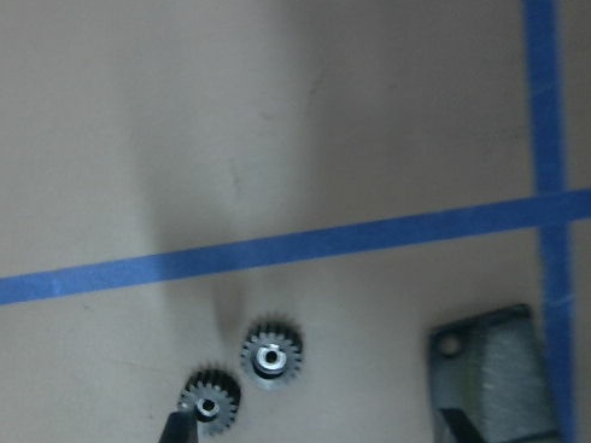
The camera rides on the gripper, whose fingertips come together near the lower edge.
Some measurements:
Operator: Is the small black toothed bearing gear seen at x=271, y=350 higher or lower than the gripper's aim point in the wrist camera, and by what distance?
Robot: Up: 1.3 cm
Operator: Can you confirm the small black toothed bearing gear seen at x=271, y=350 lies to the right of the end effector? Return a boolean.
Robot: False
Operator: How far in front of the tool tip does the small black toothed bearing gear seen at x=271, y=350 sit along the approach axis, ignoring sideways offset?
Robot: Approximately 3.8 cm
